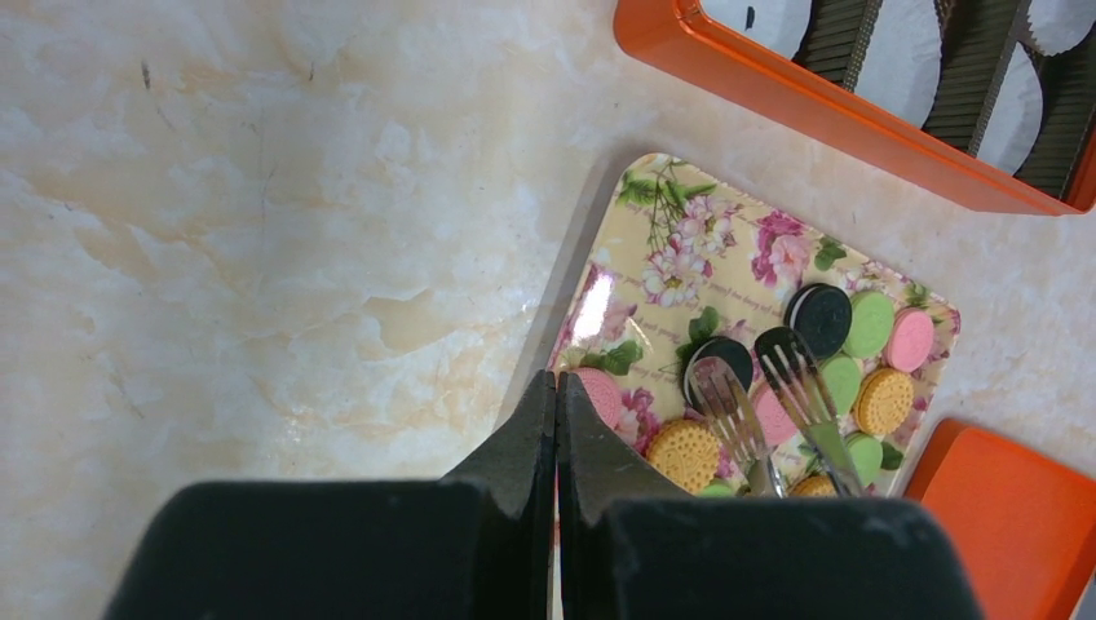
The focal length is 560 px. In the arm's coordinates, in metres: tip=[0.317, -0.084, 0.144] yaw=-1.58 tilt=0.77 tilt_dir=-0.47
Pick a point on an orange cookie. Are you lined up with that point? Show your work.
Orange cookie: pixel (683, 452)
Going straight down, the gripper lands at: (451, 302)
Gap right in the picture: about 0.127 m
Gap up in the picture: about -0.093 m
Picture right, in the arm's axes = (cos(yaw), sin(yaw)) = (cos(-1.58), sin(-1.58)) = (-0.009, -1.000)
Picture up, in the arm's axes = (-sin(yaw), cos(yaw)) = (1.000, -0.009)
Move = gap right * picture right + gap up * picture up = 0.127 * (-0.009, -1.000) + (-0.093) * (1.000, -0.009) = (-0.094, -0.126) m
New position = tip + move = (0.317, -0.084) + (-0.094, -0.126) = (0.223, -0.210) m
Distance to move = sqrt((-0.094)^2 + (-0.126)^2) = 0.157 m
Lined up (within 0.02 m)? 0.157 >= 0.02, so no
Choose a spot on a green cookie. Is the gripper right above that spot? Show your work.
Green cookie: pixel (873, 309)
Going straight down, the gripper lands at: (451, 302)
Gap right in the picture: about 0.271 m
Gap up in the picture: about -0.021 m
Picture right, in the arm's axes = (cos(yaw), sin(yaw)) = (cos(-1.58), sin(-1.58)) = (-0.009, -1.000)
Picture up, in the arm's axes = (-sin(yaw), cos(yaw)) = (1.000, -0.009)
Move = gap right * picture right + gap up * picture up = 0.271 * (-0.009, -1.000) + (-0.021) * (1.000, -0.009) = (-0.023, -0.271) m
New position = tip + move = (0.317, -0.084) + (-0.023, -0.271) = (0.294, -0.355) m
Distance to move = sqrt((-0.023)^2 + (-0.271)^2) = 0.272 m
Lined up (within 0.02 m)? 0.272 >= 0.02, so no
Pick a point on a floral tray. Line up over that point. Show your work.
Floral tray: pixel (698, 248)
Going straight down, the gripper lands at: (451, 302)
Gap right in the picture: about 0.136 m
Gap up in the picture: about 0.022 m
Picture right, in the arm's axes = (cos(yaw), sin(yaw)) = (cos(-1.58), sin(-1.58)) = (-0.009, -1.000)
Picture up, in the arm's axes = (-sin(yaw), cos(yaw)) = (1.000, -0.009)
Move = gap right * picture right + gap up * picture up = 0.136 * (-0.009, -1.000) + 0.022 * (1.000, -0.009) = (0.021, -0.136) m
New position = tip + move = (0.317, -0.084) + (0.021, -0.136) = (0.338, -0.220) m
Distance to move = sqrt(0.021^2 + (-0.136)^2) = 0.138 m
Lined up already (within 0.02 m)? 0.138 >= 0.02, so no
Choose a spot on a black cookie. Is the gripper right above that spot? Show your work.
Black cookie: pixel (820, 309)
Going straight down, the gripper lands at: (451, 302)
Gap right in the picture: about 0.219 m
Gap up in the picture: about -0.016 m
Picture right, in the arm's axes = (cos(yaw), sin(yaw)) = (cos(-1.58), sin(-1.58)) = (-0.009, -1.000)
Picture up, in the arm's axes = (-sin(yaw), cos(yaw)) = (1.000, -0.009)
Move = gap right * picture right + gap up * picture up = 0.219 * (-0.009, -1.000) + (-0.016) * (1.000, -0.009) = (-0.018, -0.219) m
New position = tip + move = (0.317, -0.084) + (-0.018, -0.219) = (0.299, -0.303) m
Distance to move = sqrt((-0.018)^2 + (-0.219)^2) = 0.220 m
Lined up (within 0.02 m)? 0.220 >= 0.02, so no
